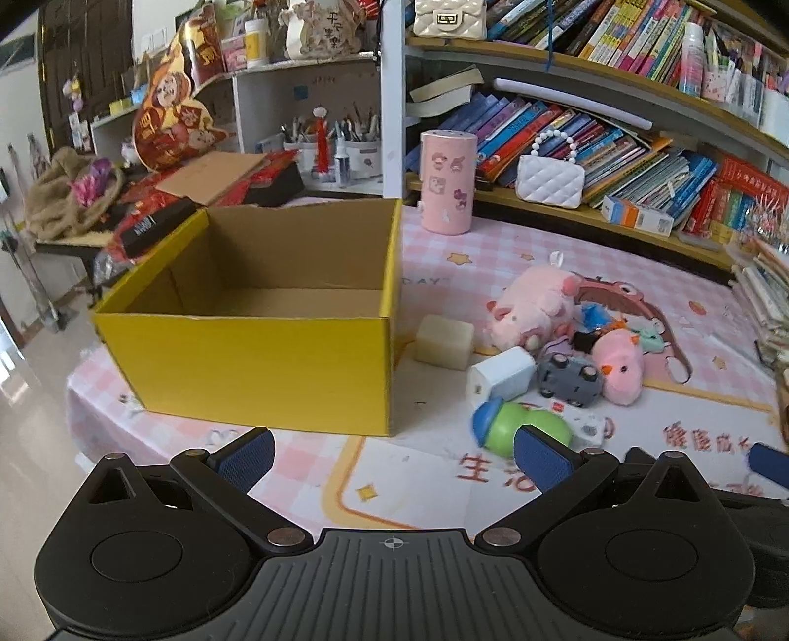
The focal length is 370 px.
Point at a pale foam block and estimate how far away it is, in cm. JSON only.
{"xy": [444, 340], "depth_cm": 33.3}
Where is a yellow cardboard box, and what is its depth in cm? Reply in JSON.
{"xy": [257, 345], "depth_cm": 22.5}
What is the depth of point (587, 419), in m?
0.28
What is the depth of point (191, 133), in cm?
68.5
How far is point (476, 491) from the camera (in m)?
0.25
